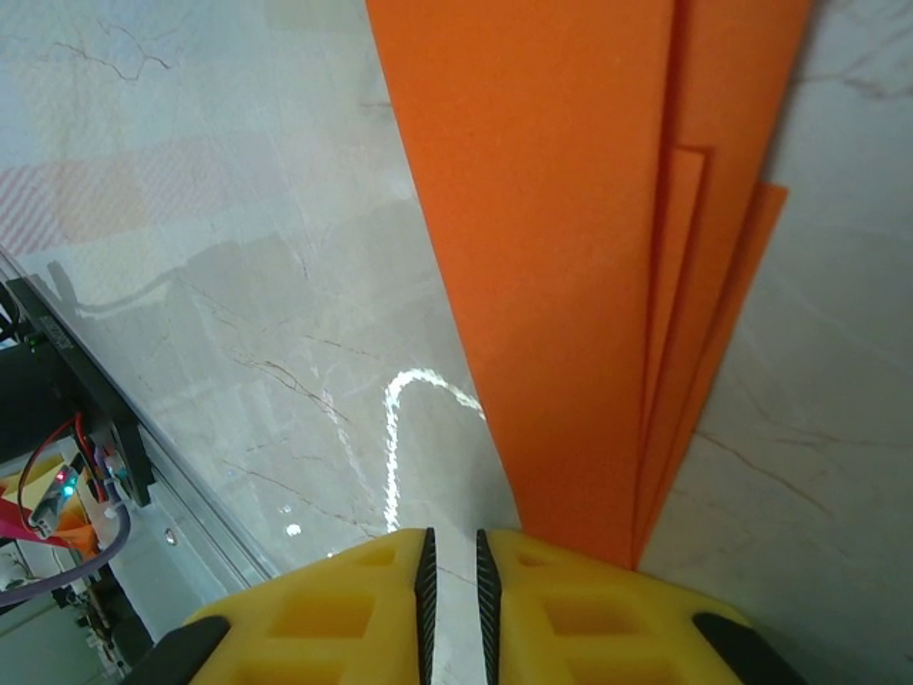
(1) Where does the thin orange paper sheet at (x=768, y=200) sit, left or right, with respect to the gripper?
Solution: right
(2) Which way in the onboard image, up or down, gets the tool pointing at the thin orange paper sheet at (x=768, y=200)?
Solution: up
